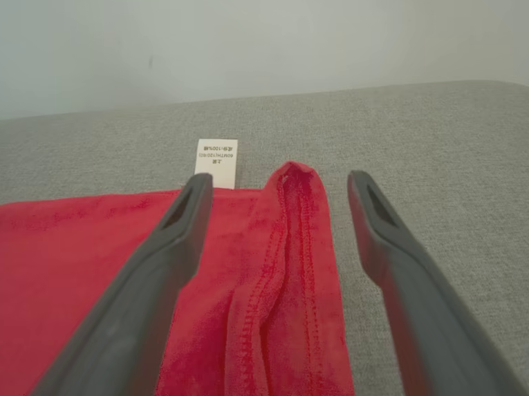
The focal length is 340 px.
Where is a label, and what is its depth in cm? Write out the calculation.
Position in the image: (216, 149)
Edge pixels: (195, 161), (235, 164)
Size in pixels = sqrt((235 - 195)^2 + (164 - 161)^2) = 40 px
True size ≈ 2.5 cm
Distance = focal length * true size / size in pixels = 340 * 2.5 / 40 = 21.2 cm
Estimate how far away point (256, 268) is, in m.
0.15
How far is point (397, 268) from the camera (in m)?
0.07
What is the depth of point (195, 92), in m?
0.50
